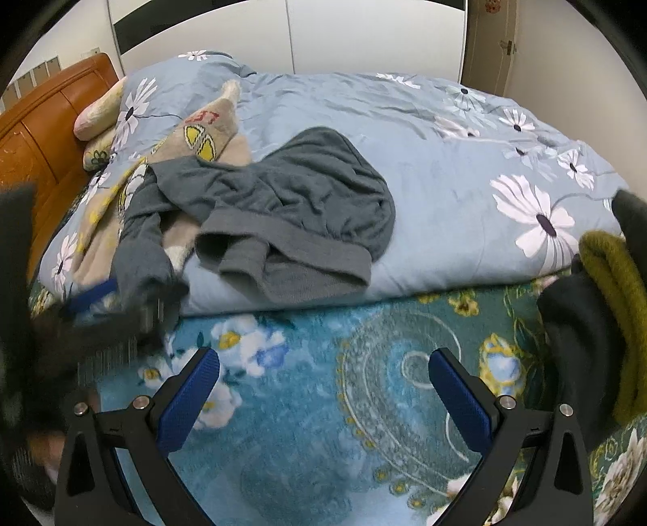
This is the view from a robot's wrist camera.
<question>is the spot at pixel 492,320 closer than 40 centimeters to the camera
Yes or no?</question>
<answer>yes</answer>
<question>Taking depth into account, what's the distance between the spot at pixel 492,320 and the spot at pixel 253,171?</question>
<answer>They're about 37.8 centimeters apart.</answer>
<question>Compare the spot at pixel 397,365 with the spot at pixel 253,171: which one is closer to the camera?</question>
<answer>The nearer one is the spot at pixel 397,365.</answer>
